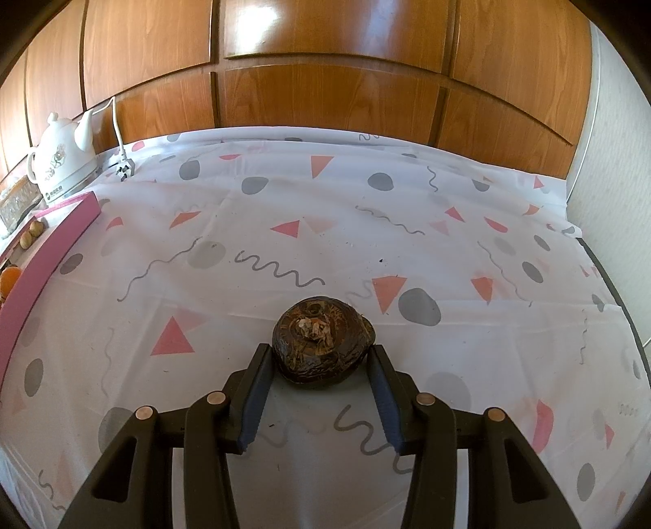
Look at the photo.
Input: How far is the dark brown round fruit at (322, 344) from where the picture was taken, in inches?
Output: 4 in
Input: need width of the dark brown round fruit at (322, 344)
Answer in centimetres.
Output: 4 cm
